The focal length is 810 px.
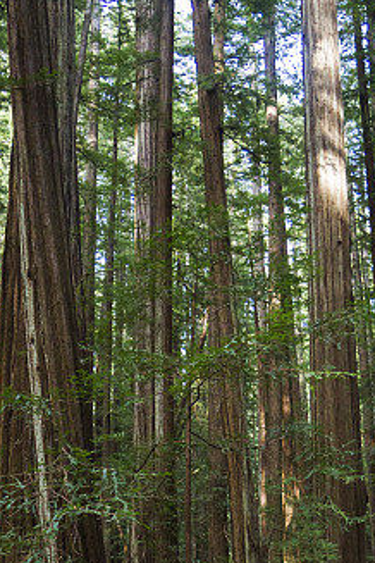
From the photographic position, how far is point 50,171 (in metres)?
5.09

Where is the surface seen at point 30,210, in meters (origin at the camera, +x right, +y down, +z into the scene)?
(-0.95, -0.41, 5.03)

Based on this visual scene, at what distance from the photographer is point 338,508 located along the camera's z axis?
11.3 m

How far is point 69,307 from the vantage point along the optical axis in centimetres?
489

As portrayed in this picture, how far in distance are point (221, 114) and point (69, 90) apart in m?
5.06

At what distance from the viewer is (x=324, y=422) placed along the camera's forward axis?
39.2 ft

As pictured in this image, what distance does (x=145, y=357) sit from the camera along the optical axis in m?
4.58

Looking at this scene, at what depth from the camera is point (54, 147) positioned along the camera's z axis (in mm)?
5185

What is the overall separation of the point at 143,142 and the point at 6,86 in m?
6.56

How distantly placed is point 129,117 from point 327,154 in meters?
3.03

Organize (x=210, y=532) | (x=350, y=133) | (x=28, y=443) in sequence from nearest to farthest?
(x=28, y=443)
(x=210, y=532)
(x=350, y=133)

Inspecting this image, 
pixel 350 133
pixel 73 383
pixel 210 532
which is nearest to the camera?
pixel 73 383

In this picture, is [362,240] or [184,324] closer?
[184,324]

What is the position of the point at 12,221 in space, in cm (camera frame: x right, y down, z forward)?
(-146, -48, 695)

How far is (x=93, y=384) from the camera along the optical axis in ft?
15.7

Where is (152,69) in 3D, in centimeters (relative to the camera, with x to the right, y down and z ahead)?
(-49, -291, 1188)

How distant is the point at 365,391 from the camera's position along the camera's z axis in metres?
22.0

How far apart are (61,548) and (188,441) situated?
0.95 meters

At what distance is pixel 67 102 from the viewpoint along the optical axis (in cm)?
713

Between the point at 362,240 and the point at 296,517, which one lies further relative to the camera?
the point at 362,240

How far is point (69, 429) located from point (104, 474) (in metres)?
0.44

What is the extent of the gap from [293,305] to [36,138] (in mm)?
1928

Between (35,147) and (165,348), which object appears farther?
(165,348)
